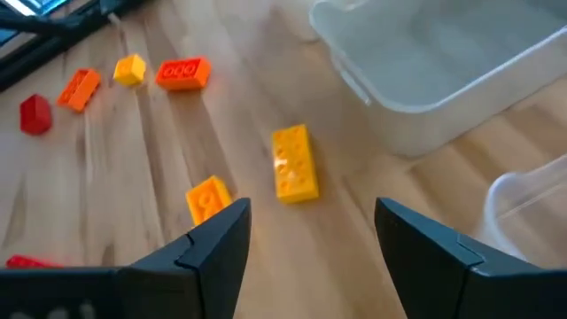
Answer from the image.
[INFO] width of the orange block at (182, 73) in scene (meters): 0.036
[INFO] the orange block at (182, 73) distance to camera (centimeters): 34.7
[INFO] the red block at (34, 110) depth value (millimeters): 421
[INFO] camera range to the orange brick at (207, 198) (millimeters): 257
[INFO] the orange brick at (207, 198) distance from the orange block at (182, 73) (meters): 0.175
